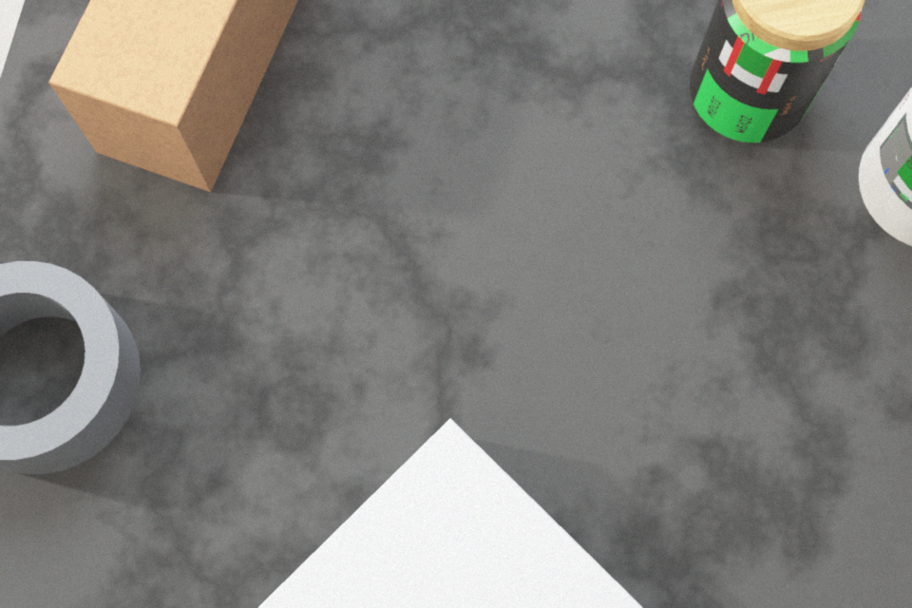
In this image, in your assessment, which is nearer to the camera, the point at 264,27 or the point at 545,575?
the point at 545,575

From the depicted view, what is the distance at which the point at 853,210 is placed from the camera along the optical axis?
0.76 metres

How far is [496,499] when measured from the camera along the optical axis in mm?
663

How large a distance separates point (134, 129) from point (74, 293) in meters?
0.10

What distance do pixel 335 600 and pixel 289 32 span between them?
36.3cm

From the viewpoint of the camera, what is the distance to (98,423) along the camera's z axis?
68.6 centimetres

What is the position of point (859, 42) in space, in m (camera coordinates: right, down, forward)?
(0.257, -0.167, 0.793)

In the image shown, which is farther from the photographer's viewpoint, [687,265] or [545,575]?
[687,265]

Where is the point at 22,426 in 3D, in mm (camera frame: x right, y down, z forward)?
(-235, 66, 674)

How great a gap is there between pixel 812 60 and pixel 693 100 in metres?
0.11

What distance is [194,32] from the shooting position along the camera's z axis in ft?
2.27

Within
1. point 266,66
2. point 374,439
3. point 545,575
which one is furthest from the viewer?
point 266,66

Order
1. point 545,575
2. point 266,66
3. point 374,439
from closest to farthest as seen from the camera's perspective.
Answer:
point 545,575 < point 374,439 < point 266,66

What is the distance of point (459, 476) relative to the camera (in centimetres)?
66.7

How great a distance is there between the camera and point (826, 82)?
78.5 centimetres

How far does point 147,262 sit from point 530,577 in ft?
0.98

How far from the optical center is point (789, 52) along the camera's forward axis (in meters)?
0.67

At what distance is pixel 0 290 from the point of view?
697 mm

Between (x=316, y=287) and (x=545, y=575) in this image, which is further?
(x=316, y=287)

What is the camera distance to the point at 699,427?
72.1 centimetres

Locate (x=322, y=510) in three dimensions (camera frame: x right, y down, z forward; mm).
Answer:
(-76, 117, 708)

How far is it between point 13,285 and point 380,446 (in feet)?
0.74

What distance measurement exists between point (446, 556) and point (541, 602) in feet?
0.18
